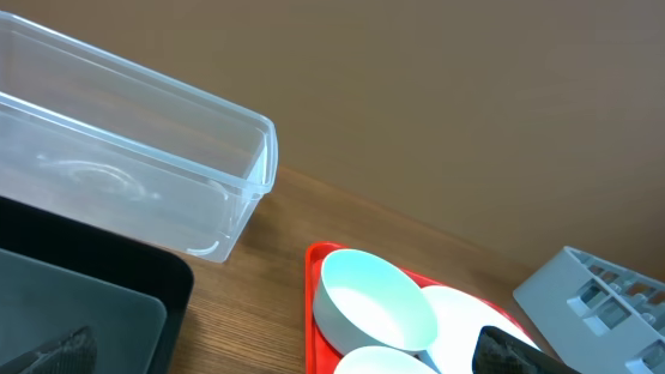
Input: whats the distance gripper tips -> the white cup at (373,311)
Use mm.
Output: 319 mm
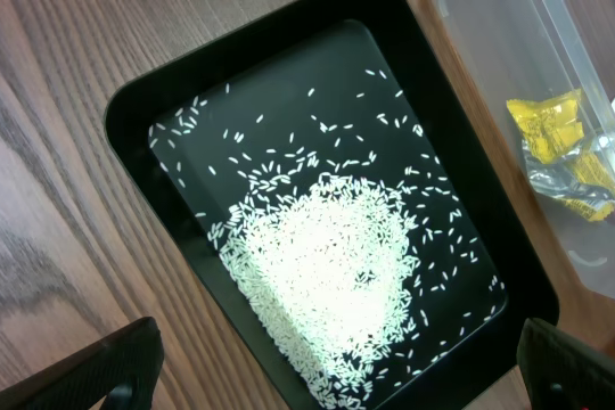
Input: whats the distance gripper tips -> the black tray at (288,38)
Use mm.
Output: 200 mm
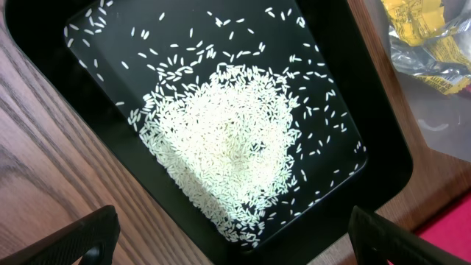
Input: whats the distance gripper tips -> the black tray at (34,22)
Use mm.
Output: 163 mm
